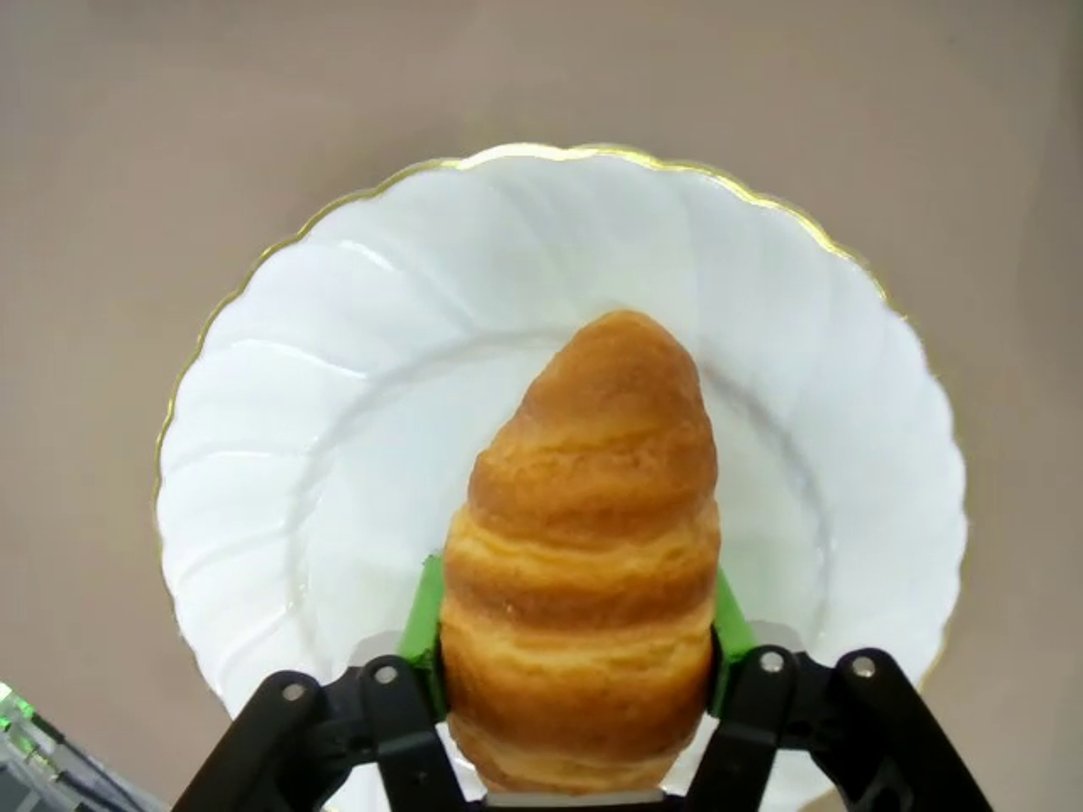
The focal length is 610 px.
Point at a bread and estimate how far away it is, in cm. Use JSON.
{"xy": [581, 554], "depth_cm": 10.2}
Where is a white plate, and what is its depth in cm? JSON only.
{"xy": [347, 384], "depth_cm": 13.6}
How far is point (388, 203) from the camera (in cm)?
11.9
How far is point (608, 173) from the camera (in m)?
0.12
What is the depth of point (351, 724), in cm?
9.2
